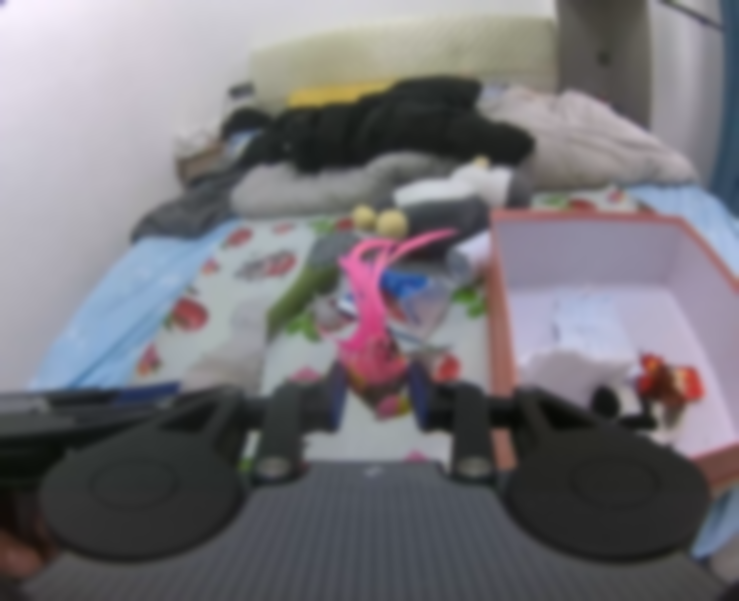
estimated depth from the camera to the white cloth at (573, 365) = 9.2 inches
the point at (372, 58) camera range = 64.0 inches
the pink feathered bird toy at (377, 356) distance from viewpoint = 5.7 inches
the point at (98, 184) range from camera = 45.7 inches
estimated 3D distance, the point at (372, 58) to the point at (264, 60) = 25.7 inches
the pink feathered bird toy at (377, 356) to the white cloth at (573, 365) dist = 7.2 inches
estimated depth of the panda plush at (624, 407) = 9.0 inches
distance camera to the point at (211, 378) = 6.8 inches
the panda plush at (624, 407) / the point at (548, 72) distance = 80.8 inches
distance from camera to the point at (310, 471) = 2.4 inches
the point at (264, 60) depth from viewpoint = 65.1 inches
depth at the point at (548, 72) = 60.3 inches
